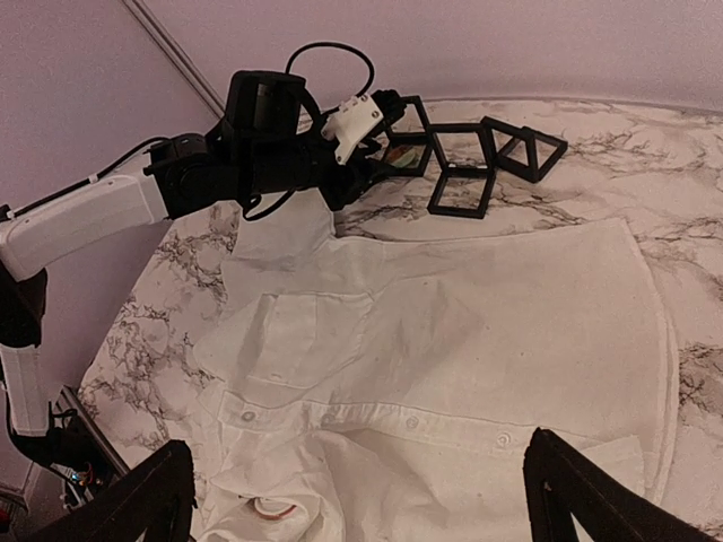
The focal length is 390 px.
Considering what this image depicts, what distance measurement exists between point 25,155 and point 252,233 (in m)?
0.488

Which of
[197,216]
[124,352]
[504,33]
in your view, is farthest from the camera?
[197,216]

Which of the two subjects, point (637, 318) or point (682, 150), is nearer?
point (637, 318)

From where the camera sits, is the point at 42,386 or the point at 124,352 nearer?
the point at 42,386

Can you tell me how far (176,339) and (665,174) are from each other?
69.7 centimetres

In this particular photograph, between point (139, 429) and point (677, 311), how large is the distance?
67.6 cm

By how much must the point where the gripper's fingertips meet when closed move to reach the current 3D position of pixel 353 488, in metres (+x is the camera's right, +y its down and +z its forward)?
(-0.001, 0.119, 0.175)

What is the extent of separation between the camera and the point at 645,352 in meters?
0.268

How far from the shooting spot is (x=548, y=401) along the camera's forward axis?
0.290 metres

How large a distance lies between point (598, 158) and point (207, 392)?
0.560 m

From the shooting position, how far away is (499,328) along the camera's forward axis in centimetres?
34.6

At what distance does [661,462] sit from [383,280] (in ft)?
1.043

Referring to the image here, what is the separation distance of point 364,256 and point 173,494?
0.366 meters

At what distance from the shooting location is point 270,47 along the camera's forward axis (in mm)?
654

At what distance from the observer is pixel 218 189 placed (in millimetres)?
348

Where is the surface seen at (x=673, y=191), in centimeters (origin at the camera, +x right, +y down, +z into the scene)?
(35.8, -8.5, 32.5)

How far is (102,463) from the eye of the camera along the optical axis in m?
0.466

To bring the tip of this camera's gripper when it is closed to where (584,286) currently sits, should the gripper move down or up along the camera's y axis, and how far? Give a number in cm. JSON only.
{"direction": "up", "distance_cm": 3.4}

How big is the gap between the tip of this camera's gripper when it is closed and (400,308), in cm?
25.5

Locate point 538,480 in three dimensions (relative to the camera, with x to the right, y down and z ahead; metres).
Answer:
(0.048, 0.055, 0.083)

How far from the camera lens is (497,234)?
411 millimetres

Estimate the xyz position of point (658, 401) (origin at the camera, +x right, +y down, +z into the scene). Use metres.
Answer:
(0.256, 0.111, 0.243)

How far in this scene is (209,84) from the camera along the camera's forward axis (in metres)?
0.815

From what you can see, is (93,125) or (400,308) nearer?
(400,308)

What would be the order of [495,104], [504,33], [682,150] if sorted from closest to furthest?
[682,150], [504,33], [495,104]

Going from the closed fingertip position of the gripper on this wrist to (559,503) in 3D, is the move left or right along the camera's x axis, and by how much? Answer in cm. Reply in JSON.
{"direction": "right", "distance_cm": 5.0}

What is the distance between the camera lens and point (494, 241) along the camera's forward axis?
392 millimetres
